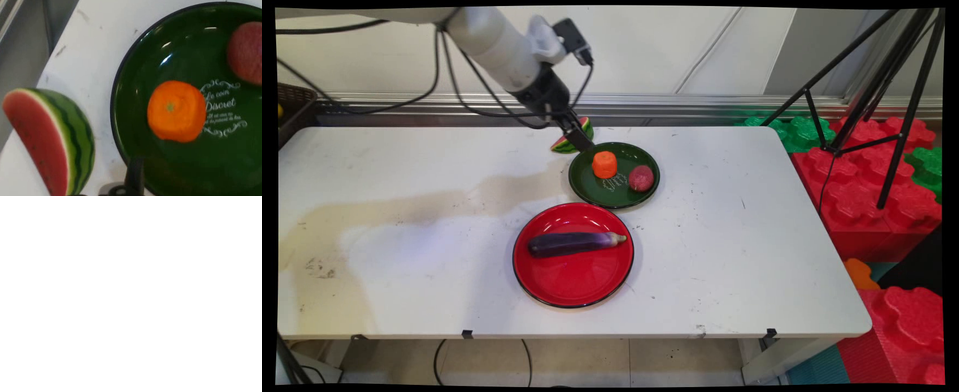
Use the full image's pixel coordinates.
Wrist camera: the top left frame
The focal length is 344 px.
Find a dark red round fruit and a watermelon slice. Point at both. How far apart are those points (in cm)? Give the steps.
Dark red round fruit: pixel (259, 52), depth ≈ 33.6 cm
Watermelon slice: pixel (49, 141), depth ≈ 36.7 cm
Offset across the image ≈ 23.0 cm
Depth offset = 36.7 − 33.6 = 3.1 cm
Distance = √(offset across the image² + depth offset²) = √(23.0² + 3.1²) = 23.2 cm
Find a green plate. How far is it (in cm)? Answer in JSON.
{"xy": [257, 154], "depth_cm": 36.3}
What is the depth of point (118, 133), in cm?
37.0
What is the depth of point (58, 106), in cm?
37.6
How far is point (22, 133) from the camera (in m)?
0.40
